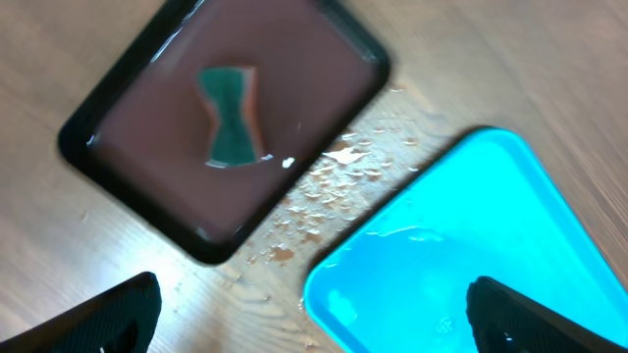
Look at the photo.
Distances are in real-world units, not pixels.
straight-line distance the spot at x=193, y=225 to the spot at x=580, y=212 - 17.9 inches
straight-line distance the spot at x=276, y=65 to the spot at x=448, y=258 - 11.5 inches
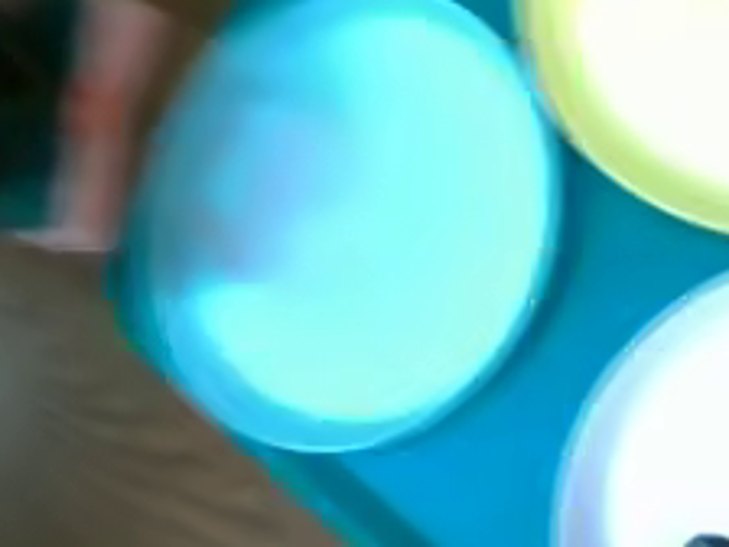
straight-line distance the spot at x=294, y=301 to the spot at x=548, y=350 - 4.3 inches
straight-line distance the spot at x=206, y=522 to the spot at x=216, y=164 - 6.3 inches
